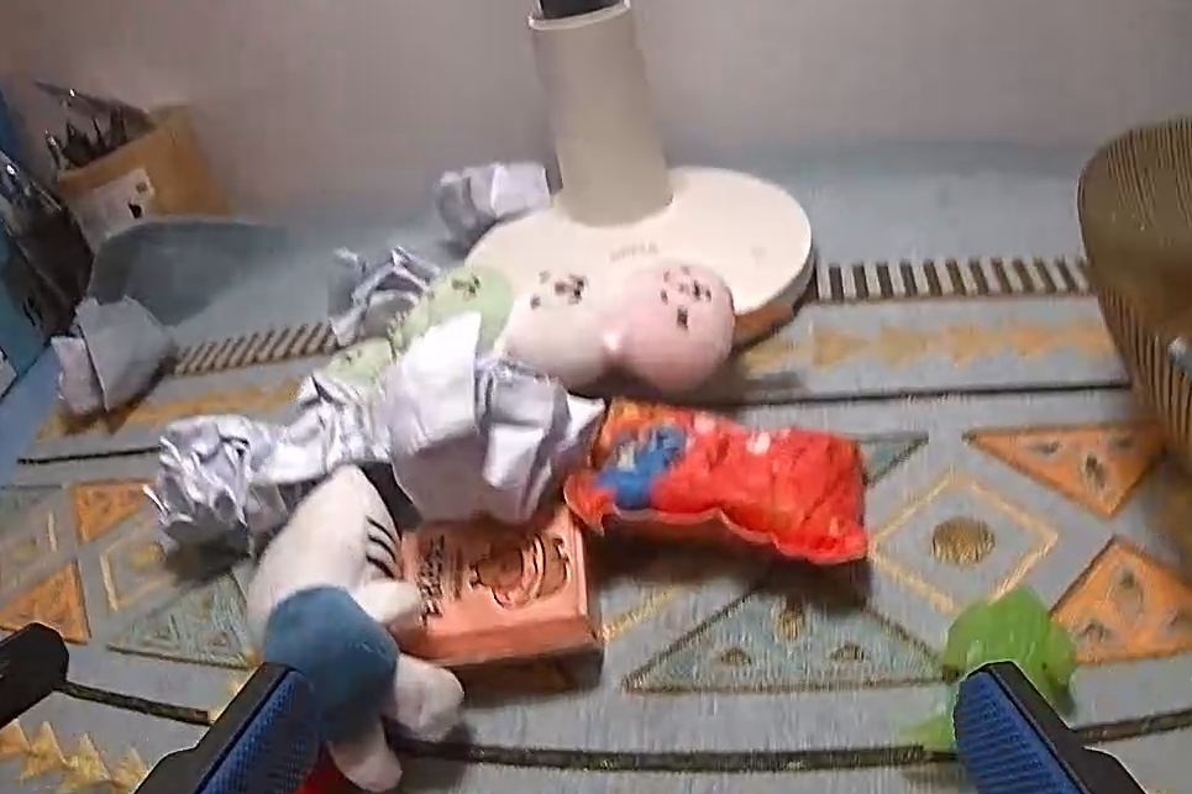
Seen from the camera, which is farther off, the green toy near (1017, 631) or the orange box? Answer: When the green toy near (1017, 631) and the orange box are compared by camera distance, the farther is the orange box.
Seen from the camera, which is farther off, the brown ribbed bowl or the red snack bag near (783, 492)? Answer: When the brown ribbed bowl and the red snack bag near (783, 492) are compared by camera distance, the farther is the brown ribbed bowl.
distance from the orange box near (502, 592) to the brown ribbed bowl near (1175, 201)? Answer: In the real scene, the orange box near (502, 592) and the brown ribbed bowl near (1175, 201) are separated by 29.6 cm, point to point.
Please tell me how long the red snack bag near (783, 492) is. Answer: Measured end to end, the red snack bag near (783, 492) is approximately 8.2 cm.
